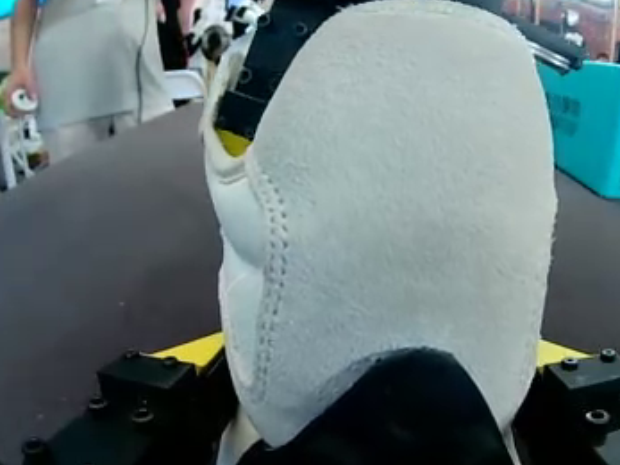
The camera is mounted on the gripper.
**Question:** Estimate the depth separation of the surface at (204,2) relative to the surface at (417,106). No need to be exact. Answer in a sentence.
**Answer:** Compared with the surface at (417,106), the surface at (204,2) is farther from the lens by 3713 mm.

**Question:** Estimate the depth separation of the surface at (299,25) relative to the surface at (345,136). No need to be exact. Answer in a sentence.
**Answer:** Compared with the surface at (345,136), the surface at (299,25) is farther from the lens by 53 mm.

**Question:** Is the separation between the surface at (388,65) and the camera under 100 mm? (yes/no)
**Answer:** yes

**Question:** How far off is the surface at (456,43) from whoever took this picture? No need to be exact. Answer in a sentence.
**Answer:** By my estimate, the surface at (456,43) is 54 mm from the camera.

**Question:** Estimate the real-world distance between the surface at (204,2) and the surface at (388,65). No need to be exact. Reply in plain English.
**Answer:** Straight-line distance, the surface at (204,2) to the surface at (388,65): 4756 mm.

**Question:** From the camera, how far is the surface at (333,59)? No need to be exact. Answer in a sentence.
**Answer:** The surface at (333,59) has a depth from the camera of 59 mm.

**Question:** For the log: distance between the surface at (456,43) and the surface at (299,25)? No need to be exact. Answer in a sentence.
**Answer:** The 3D distance between the surface at (456,43) and the surface at (299,25) comes to 74 mm.

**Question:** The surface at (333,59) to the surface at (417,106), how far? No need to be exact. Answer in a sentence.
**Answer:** A string stretched from the surface at (333,59) to the surface at (417,106) would measure 17 mm.

